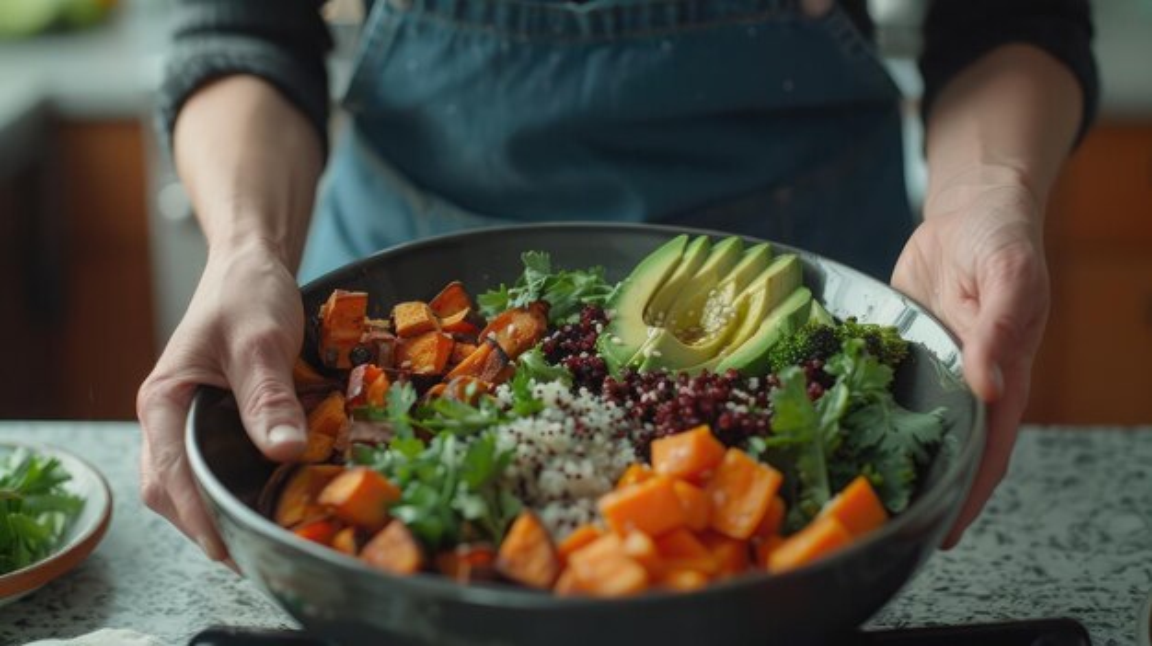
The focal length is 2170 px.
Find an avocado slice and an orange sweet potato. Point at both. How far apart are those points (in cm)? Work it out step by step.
Avocado slice: at (702, 321), depth ≈ 97.4 cm
Orange sweet potato: at (740, 494), depth ≈ 80.7 cm
Gap across the image ≈ 6.5 cm
Depth gap = 97.4 - 80.7 = 16.7 cm
Straight-line distance = √(gap across the image² + depth gap²) = √(6.5² + 16.7²) = 17.9 cm
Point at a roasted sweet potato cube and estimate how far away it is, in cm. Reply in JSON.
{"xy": [359, 497], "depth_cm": 81.1}
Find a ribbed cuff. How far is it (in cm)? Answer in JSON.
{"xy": [241, 61], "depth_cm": 117.1}
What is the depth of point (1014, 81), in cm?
113.9
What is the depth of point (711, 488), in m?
0.81
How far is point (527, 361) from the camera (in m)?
0.91
